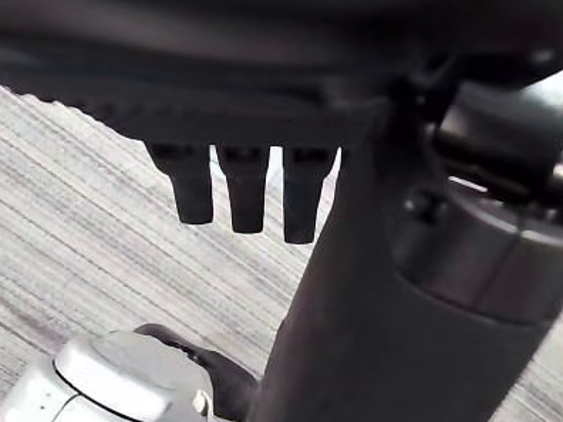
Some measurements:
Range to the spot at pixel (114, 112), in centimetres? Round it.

approx. 7 centimetres

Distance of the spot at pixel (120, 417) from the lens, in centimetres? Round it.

approx. 23 centimetres

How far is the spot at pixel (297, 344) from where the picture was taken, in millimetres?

approx. 82 millimetres

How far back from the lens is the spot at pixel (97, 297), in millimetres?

approx. 567 millimetres

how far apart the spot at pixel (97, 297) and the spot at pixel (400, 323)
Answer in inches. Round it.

approx. 23 inches

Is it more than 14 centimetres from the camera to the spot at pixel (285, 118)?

no

